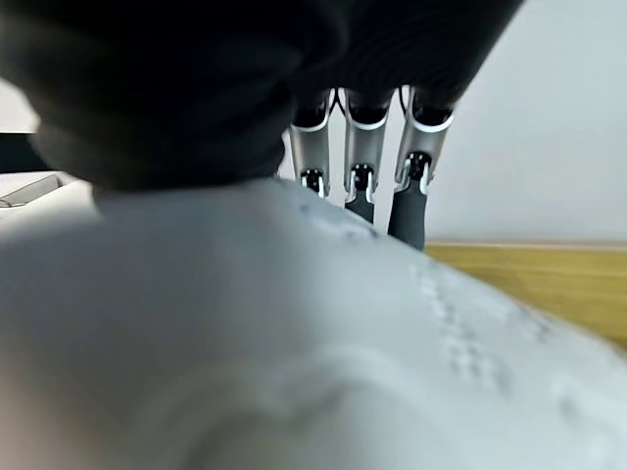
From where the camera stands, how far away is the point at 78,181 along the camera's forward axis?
80mm

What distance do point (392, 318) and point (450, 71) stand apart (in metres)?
0.061

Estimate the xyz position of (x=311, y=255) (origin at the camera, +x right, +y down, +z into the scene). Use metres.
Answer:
(0.003, 0.001, 0.081)

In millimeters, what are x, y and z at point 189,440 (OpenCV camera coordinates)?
(-22, 39, 62)

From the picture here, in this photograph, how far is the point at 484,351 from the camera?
0.281 ft

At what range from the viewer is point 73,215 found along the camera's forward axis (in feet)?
0.231

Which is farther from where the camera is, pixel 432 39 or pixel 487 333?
pixel 487 333

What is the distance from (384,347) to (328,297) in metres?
0.019

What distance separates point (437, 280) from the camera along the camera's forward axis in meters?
0.104

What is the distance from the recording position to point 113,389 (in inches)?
2.64

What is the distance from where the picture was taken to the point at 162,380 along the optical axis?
6.8cm

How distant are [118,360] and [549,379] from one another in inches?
4.52

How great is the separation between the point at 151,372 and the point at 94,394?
0.013 meters

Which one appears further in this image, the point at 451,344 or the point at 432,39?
the point at 451,344

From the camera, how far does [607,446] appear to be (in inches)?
2.90

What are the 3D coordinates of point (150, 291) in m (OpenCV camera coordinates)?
(-0.039, 0.011, 0.080)

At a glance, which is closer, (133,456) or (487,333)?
(133,456)

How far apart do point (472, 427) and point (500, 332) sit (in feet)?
0.128

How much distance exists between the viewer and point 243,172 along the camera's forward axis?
74 mm

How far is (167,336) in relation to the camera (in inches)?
2.88
